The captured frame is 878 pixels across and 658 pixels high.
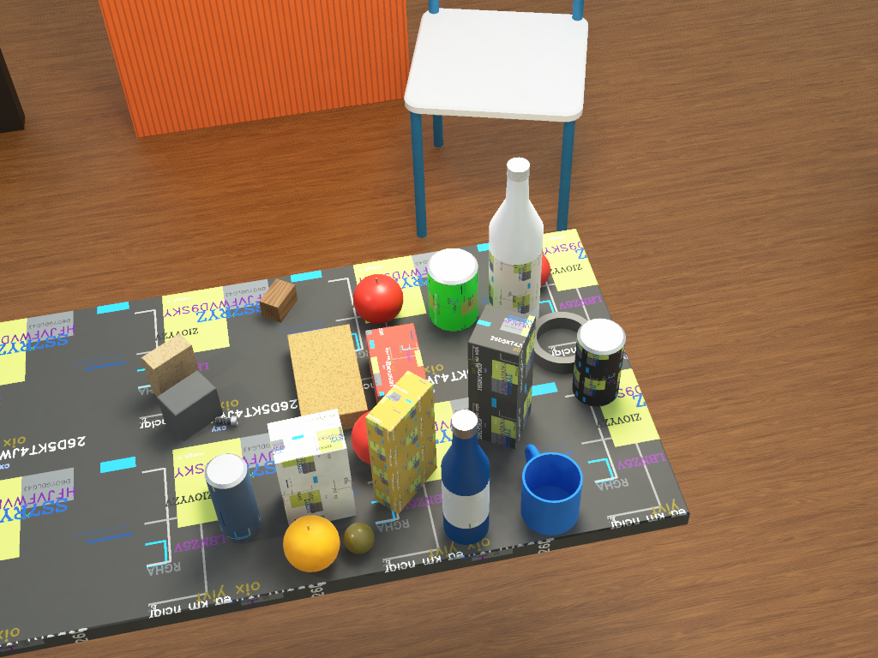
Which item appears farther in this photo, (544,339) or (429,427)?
(544,339)

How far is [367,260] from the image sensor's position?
3.217 m

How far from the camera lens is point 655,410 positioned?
9.385ft

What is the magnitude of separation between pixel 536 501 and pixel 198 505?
1.494 ft

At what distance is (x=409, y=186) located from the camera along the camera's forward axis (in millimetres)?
3405

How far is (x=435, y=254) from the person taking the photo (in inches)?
68.66

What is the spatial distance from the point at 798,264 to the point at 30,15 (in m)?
2.627

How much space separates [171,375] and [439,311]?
396mm

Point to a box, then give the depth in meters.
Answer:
(402, 441), 1.488 meters

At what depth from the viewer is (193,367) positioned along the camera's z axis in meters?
1.713

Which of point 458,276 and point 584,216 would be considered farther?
point 584,216

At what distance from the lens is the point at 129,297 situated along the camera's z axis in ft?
10.329

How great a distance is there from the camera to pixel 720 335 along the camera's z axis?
301.0 cm

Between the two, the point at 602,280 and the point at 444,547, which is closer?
the point at 444,547

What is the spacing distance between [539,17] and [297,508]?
1970 mm

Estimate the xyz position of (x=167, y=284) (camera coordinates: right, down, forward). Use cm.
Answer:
(-72.2, -11.7, 317.5)

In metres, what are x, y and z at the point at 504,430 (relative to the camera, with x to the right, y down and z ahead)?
(0.089, 0.138, 1.623)

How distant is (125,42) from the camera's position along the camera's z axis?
3.325 meters
